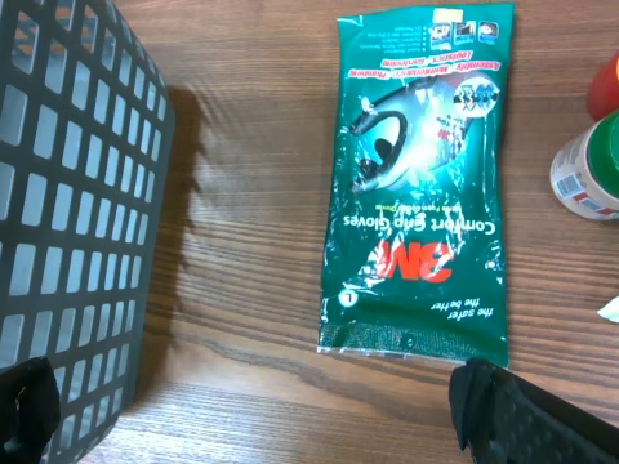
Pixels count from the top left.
- Would telling the robot to swing its gripper rightward in the camera frame send it toward it or away from it, with respect to the packet at (415, 255)?
A: toward it
B: away from it
- A
- Were the packet at (415, 255) moved across to the gripper's other side, would it appear left of the gripper in the image?
A: no
B: yes
- B
